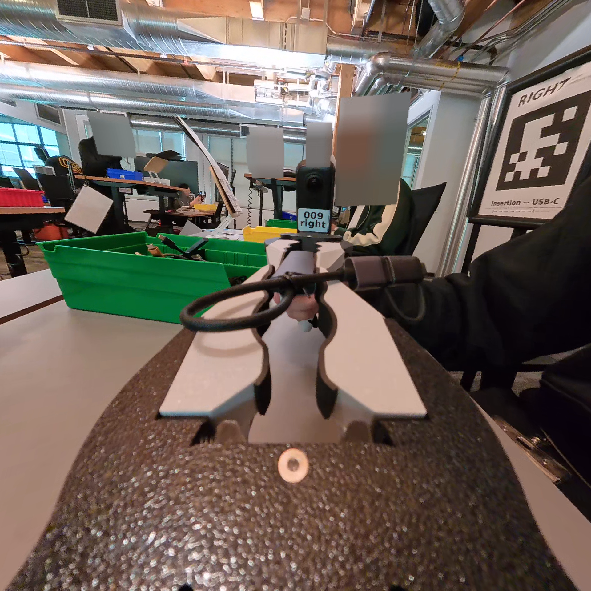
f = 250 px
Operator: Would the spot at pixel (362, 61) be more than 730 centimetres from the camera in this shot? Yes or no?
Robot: no
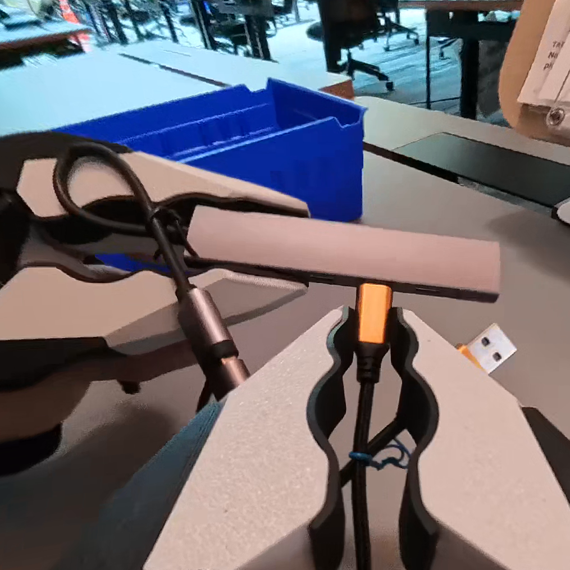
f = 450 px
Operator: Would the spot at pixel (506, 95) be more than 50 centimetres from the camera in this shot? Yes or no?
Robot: no
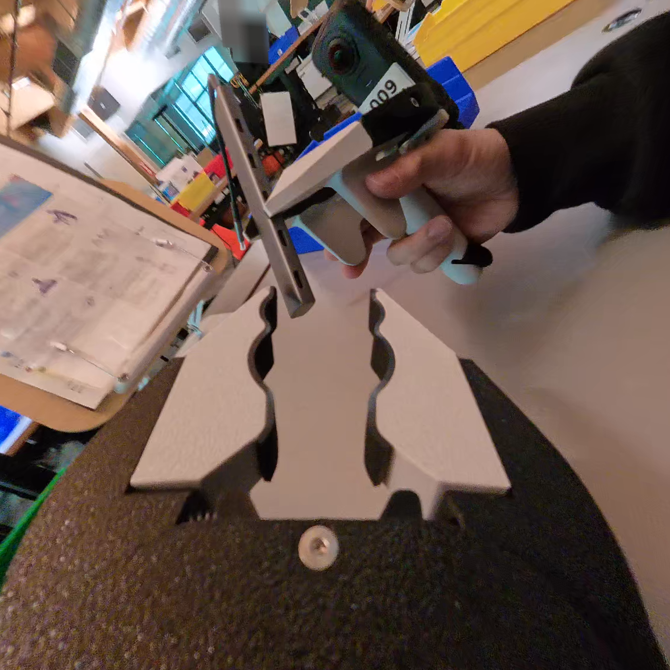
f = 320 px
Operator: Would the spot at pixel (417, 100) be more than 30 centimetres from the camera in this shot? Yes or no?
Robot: no
